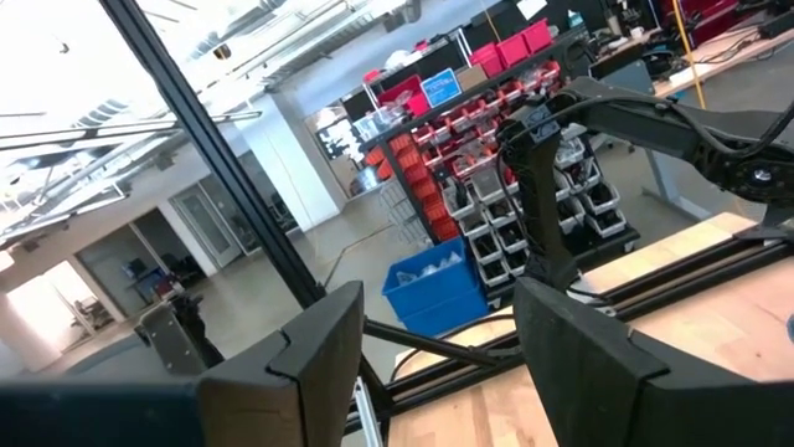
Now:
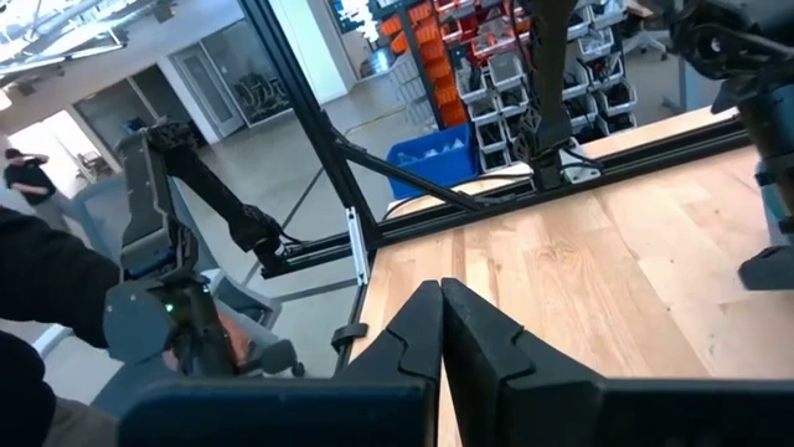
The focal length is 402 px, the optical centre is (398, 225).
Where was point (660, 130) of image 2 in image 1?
[663, 253]
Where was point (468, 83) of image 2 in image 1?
[455, 201]
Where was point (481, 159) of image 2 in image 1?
[480, 270]
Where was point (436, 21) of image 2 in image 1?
[416, 148]
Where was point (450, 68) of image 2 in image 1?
[436, 187]
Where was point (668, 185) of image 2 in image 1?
[691, 322]
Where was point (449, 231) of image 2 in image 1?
[466, 391]
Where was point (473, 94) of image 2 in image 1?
[462, 211]
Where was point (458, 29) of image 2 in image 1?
[438, 154]
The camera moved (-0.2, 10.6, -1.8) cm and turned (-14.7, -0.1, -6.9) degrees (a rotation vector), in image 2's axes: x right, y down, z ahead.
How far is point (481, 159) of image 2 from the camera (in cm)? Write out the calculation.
In image 1: (480, 270)
Lens distortion: small
Corrected for the turn = (480, 270) rotated by (14.7, 0.1, 6.9) degrees = (481, 176)
Disparity in y = 176 − 159 = 17 px
Pixels from centre = 176 − 225 = -49 px
Depth = (focal length × move down − pixels from centre × move ahead) / disparity = (402 × 10.6 − (-49) × (-1.8)) / 17 = (4261.2 − 88.2) / 17 = 4173 / 17 = 245.5 cm
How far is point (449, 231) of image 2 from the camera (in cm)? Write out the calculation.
In image 1: (466, 391)
Lens distortion: small
Corrected for the turn = (466, 391) rotated by (14.7, 0.1, 6.9) degrees = (449, 286)
Disparity in y = 286 − 231 = 55 px
Pixels from centre = 286 − 225 = 61 px
Depth = (focal length × move down − pixels from centre × move ahead) / disparity = (402 × 10.6 − 61 × (-1.8)) / 55 = (4261.2 − (-109.8)) / 55 = 4371 / 55 = 79.5 cm
